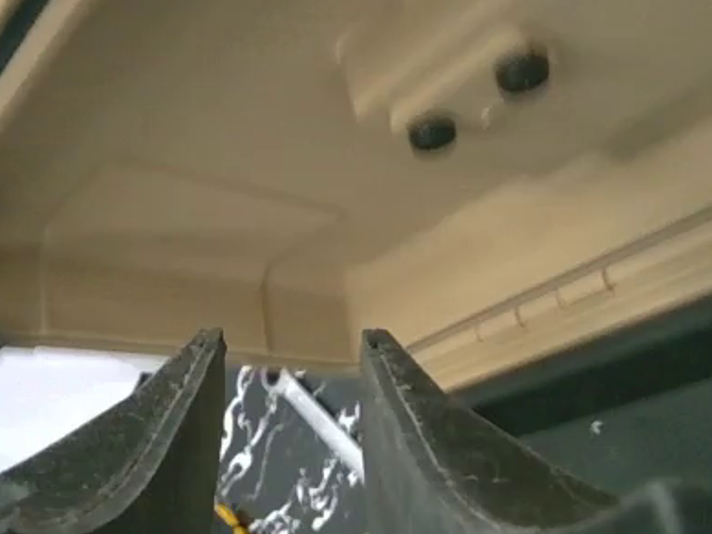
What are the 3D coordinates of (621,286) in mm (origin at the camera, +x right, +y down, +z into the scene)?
(91, 6, 281)

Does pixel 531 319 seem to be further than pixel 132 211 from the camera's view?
Yes

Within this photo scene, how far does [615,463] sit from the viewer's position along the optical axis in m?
0.330

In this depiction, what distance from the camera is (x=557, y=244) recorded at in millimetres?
287

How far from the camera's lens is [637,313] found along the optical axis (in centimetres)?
28.2

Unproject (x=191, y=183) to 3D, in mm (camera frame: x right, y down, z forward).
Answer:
(-50, -25, 235)

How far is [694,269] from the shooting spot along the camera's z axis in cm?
26.7

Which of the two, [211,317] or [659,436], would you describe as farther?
[659,436]

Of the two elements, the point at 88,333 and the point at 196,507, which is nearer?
the point at 196,507

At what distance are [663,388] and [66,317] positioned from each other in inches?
8.84

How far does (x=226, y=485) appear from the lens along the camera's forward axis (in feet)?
2.451

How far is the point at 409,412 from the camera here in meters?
0.100

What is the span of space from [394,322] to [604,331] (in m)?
0.085

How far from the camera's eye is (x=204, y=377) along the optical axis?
0.374 ft

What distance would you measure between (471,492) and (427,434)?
0.062 feet

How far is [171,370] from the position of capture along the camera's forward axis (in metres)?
0.115

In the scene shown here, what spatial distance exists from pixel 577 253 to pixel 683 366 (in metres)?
0.063

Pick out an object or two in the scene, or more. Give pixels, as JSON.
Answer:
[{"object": "lid", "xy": [548, 13]}]
